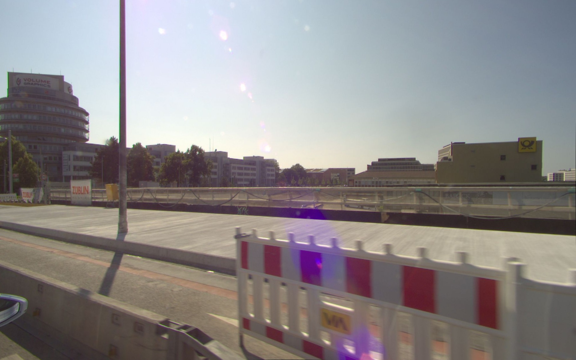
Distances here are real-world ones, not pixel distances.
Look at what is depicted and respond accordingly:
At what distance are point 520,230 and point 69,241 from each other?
12.9 metres

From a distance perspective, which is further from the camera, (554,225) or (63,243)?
(63,243)

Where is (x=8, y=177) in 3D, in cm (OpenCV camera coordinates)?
(-6109, -163, 6424)

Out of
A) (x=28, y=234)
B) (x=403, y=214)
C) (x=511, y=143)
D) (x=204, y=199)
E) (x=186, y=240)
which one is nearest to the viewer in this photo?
(x=186, y=240)

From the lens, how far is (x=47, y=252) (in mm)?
6942

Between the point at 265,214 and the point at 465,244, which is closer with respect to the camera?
the point at 465,244

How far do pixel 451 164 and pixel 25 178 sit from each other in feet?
325

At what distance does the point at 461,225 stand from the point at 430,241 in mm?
2833

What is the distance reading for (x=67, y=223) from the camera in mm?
10958

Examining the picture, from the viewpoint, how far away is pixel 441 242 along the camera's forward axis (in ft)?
21.5

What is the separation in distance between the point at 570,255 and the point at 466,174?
277ft

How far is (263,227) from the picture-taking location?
903 cm

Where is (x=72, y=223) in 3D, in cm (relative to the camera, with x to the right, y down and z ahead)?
(-786, 135, 1074)

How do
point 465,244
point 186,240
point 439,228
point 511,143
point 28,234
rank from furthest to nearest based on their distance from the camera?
point 511,143 > point 28,234 > point 439,228 > point 186,240 > point 465,244

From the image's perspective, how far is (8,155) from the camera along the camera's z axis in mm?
67595

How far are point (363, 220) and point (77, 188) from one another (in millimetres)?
21797

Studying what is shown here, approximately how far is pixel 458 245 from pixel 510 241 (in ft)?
4.48

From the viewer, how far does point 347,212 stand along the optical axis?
10524mm

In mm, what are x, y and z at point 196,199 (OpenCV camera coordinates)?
(-4682, 662, 14962)

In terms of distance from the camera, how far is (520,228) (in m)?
7.99

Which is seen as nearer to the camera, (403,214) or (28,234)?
(403,214)

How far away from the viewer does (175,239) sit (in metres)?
7.49

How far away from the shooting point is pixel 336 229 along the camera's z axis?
8.49 m
